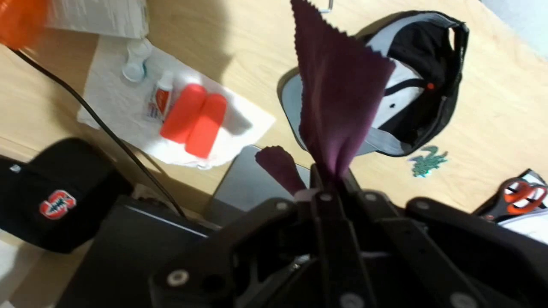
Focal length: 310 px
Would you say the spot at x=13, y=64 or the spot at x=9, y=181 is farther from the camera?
The spot at x=9, y=181.
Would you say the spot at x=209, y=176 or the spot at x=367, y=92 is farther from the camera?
The spot at x=209, y=176.
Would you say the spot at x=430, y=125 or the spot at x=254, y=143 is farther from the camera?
The spot at x=254, y=143.
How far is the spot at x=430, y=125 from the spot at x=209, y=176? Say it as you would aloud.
Thirty-eight centimetres.
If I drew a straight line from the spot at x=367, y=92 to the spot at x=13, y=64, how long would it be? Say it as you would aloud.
Fifty-three centimetres.
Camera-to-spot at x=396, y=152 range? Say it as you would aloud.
Forty-eight centimetres.
